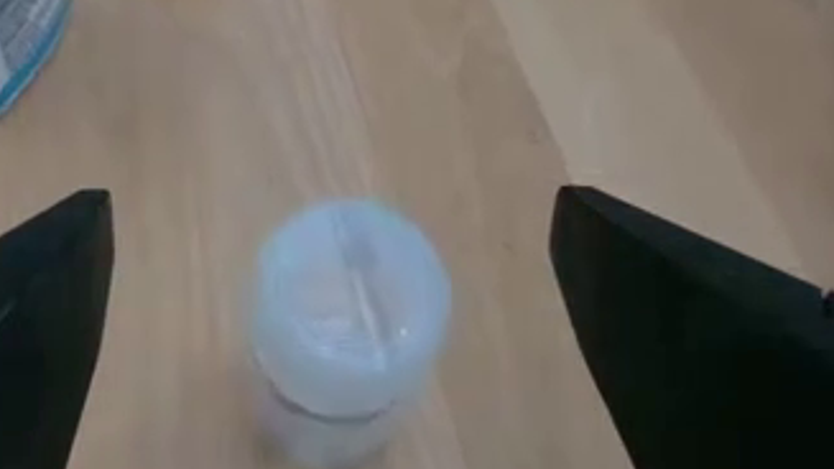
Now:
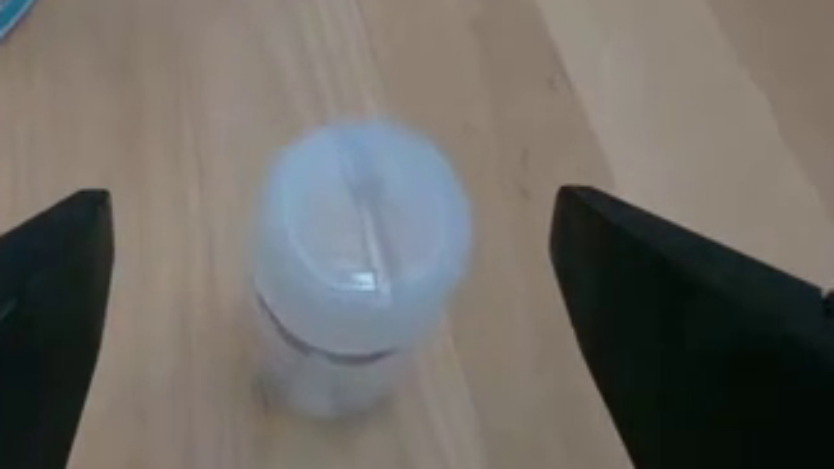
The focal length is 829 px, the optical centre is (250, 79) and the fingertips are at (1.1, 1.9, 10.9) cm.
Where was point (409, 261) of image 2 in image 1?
[398, 329]
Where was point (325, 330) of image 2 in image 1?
[319, 394]
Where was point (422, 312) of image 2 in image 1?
[411, 376]
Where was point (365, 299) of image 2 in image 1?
[358, 365]
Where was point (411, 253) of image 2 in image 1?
[400, 322]
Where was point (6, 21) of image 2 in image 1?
[13, 91]
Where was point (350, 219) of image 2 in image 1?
[344, 292]
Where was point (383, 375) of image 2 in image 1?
[375, 435]
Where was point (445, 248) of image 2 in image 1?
[430, 317]
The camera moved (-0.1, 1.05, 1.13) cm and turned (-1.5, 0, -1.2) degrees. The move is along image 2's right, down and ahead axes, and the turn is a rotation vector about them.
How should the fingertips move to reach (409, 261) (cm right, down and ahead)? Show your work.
Same point in image 1: (398, 329)
Lens distortion: small
Corrected for the turn = (398, 329) rotated by (1.5, 0, 1.2) degrees = (392, 309)
Shift in y = 309 - 261 = 48 px
Pixels from centre = 309 - 79 = 230 px
Depth = (focal length * move down - pixels from centre * move ahead) / shift = (829 * 1.05 - 230 * 1.13) / 48 = (870.45 - 259.9) / 48 = 610.55 / 48 = 12.7 cm
Right of the camera = (x - centre x) * depth / focal length = (409 - 250) * 12.7 / 829 = 2.4 cm
Down from the camera = (y - centre y) * depth / focal length = (261 - 79) * 12.7 / 829 = 2.8 cm
Offset = (right, down, depth) - fingertips = (2.4, 2.8, 12.7) - (1.1, 1.9, 10.9) = (1.3, 0.9, 1.8) cm
Would the fingertips close on that exact spot? maybe
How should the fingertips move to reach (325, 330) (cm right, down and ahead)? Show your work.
Same point in image 1: (319, 394)
Lens distortion: small
Corrected for the turn = (319, 394) rotated by (1.5, 0, 1.2) degrees = (312, 371)
Shift in y = 371 - 330 = 41 px
Pixels from centre = 371 - 79 = 292 px
Depth = (focal length * move down - pixels from centre * move ahead) / shift = (829 * 1.05 - 292 * 1.13) / 41 = (870.45 - 329.96) / 41 = 540.49 / 41 = 13.2 cm
Right of the camera = (x - centre x) * depth / focal length = (325 - 250) * 13.2 / 829 = 1.2 cm
Down from the camera = (y - centre y) * depth / focal length = (330 - 79) * 13.2 / 829 = 4.0 cm
Offset = (right, down, depth) - fingertips = (1.2, 4.0, 13.2) - (1.1, 1.9, 10.9) = (0.1, 2.1, 2.3) cm
Would the fingertips close on that exact spot? no
